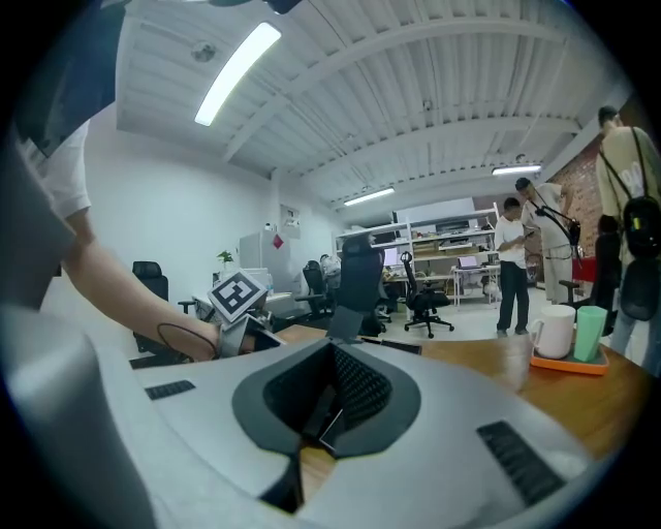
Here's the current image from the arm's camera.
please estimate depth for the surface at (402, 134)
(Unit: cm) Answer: about 186.1 centimetres
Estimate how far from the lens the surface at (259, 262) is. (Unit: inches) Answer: about 69.9 inches
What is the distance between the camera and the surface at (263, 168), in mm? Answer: about 2548 millimetres
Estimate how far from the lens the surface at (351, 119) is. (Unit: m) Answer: about 1.643 metres
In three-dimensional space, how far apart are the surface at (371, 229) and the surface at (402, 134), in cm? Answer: about 218.5 centimetres
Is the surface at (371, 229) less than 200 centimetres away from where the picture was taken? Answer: nope
